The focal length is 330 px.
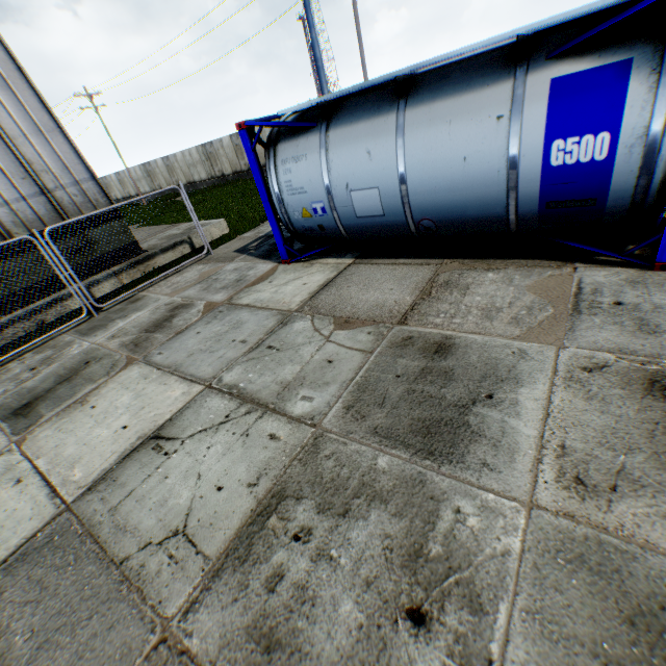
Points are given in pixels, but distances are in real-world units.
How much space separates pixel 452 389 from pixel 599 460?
4.27ft

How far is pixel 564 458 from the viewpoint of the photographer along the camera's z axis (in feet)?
8.66

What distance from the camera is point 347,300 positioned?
5.80 metres

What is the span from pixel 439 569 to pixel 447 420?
50.5 inches

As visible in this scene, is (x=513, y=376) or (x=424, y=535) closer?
(x=424, y=535)

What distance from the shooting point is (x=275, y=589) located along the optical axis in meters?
2.37

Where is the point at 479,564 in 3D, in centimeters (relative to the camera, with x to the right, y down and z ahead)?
(97, 153, 220)

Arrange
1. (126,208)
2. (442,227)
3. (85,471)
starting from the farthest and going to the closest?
(126,208), (442,227), (85,471)

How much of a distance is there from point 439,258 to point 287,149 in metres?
3.65

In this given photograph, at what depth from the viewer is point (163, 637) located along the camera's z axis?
2.29 metres

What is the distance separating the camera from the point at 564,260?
5.14 meters

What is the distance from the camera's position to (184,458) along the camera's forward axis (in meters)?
3.63

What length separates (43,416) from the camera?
5.04 meters

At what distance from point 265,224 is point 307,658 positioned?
12.4 meters

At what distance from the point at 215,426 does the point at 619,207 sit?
5787 mm

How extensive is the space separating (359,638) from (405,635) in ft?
0.92

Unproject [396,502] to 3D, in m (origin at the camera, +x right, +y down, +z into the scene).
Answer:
(0.51, 1.36, 2.67)

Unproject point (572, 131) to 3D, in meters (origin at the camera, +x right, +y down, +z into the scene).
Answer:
(2.93, -2.46, 4.07)

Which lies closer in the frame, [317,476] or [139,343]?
[317,476]

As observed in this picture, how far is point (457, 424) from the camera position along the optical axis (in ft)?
10.3

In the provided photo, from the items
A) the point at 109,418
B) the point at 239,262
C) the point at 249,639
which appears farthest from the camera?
the point at 239,262

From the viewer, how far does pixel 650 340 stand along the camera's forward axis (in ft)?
11.2

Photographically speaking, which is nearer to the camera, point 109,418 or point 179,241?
point 109,418
